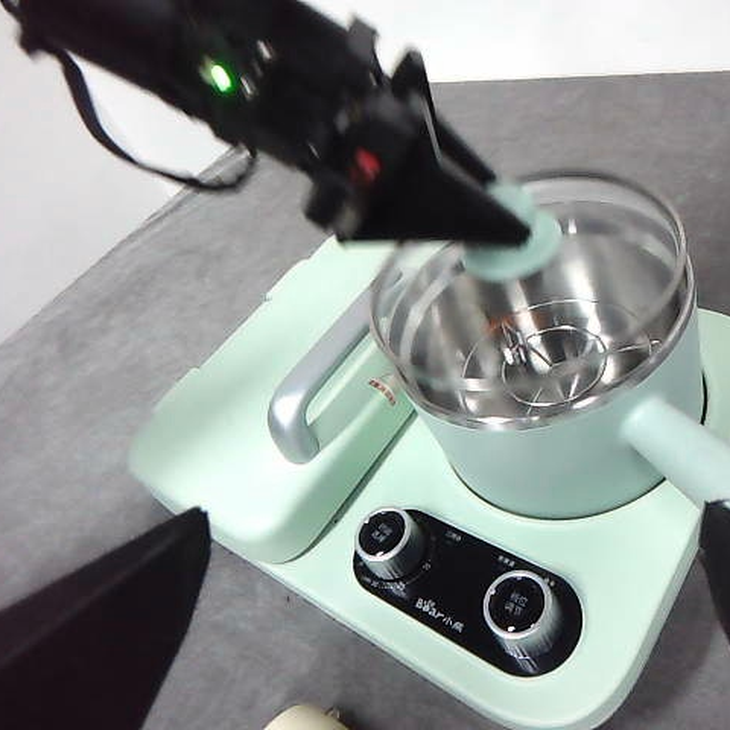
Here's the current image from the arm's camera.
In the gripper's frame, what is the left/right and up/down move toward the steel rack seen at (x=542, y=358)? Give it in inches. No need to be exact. right 2 in, down 2 in
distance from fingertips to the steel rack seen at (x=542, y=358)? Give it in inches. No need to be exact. 9 in
